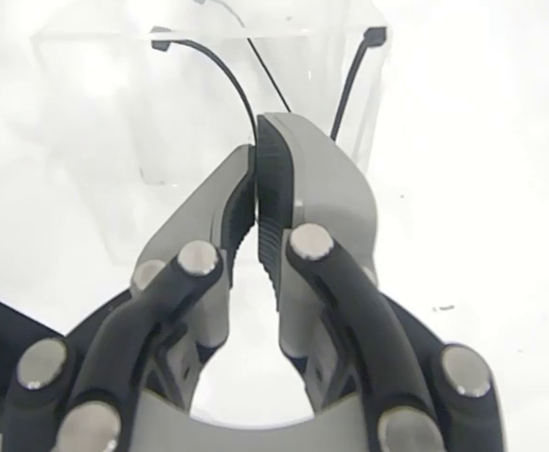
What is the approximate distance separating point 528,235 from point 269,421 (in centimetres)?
25.9

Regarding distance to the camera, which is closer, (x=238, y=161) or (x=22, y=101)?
(x=238, y=161)

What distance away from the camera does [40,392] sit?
70 mm

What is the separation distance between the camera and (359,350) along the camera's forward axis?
0.245 feet

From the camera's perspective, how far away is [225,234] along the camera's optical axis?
9.8 cm

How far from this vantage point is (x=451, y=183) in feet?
0.644

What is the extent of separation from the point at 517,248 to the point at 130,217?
0.648ft

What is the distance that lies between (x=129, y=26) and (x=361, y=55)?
0.085 meters

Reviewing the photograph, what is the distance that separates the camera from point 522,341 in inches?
11.67

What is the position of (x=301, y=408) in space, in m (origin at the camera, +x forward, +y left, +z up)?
(0.369, -0.019, -0.137)

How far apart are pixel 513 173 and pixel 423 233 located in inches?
1.97

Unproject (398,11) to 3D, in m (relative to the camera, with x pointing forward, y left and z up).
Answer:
(0.136, -0.043, 0.075)

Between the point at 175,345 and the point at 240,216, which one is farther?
the point at 240,216

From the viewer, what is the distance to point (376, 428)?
2.58 inches

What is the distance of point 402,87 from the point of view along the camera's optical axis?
159 millimetres

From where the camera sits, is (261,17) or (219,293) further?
(261,17)

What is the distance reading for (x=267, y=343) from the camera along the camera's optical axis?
299 mm
